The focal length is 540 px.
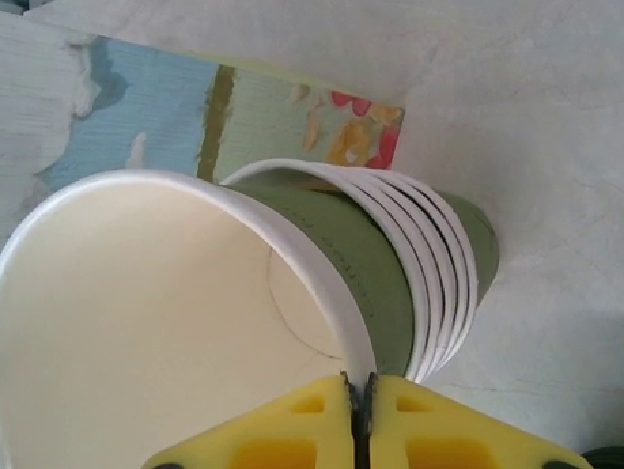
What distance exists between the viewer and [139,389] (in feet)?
0.472

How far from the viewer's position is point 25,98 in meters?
0.168

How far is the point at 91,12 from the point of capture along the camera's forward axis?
55.0 centimetres

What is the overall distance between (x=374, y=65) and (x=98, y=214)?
0.259 meters

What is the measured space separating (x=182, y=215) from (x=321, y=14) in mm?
276

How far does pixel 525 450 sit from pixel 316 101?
22.2cm

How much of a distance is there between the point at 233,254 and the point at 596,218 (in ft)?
0.652

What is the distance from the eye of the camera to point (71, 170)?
188 mm

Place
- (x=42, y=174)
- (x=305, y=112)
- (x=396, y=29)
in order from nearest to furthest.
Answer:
(x=42, y=174) → (x=305, y=112) → (x=396, y=29)

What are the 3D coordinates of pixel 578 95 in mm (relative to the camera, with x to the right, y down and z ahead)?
(138, -72, 263)

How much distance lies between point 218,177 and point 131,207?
11.6 cm

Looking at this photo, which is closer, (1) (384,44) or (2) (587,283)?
(2) (587,283)

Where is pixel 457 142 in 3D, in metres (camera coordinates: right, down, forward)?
(0.086, -0.055, 0.308)

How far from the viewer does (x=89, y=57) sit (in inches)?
6.98

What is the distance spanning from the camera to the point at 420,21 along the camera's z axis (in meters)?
0.317

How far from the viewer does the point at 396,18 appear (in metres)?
0.327

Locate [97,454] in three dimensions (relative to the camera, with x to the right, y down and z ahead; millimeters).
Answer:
(-51, 52, 133)

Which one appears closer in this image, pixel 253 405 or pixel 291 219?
pixel 291 219

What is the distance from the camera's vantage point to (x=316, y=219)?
111 millimetres

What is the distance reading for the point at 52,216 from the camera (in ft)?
0.369

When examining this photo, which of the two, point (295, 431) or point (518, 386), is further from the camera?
point (518, 386)

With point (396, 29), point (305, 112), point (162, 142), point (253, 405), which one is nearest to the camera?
point (253, 405)
